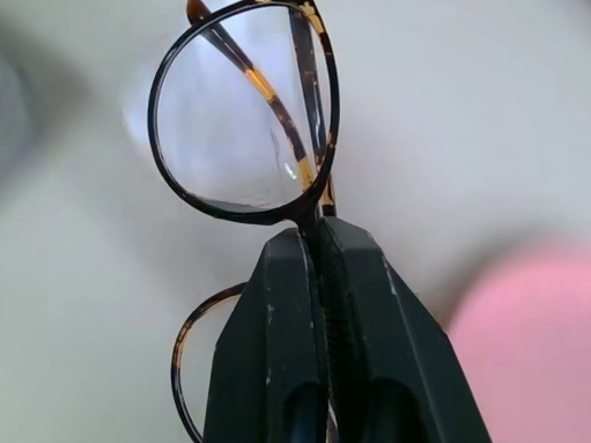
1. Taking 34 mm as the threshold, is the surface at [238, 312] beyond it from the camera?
yes
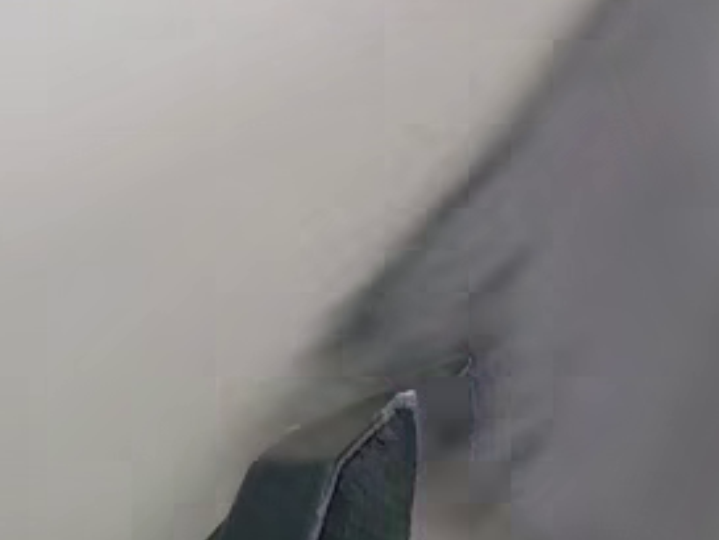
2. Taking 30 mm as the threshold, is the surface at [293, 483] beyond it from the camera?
yes
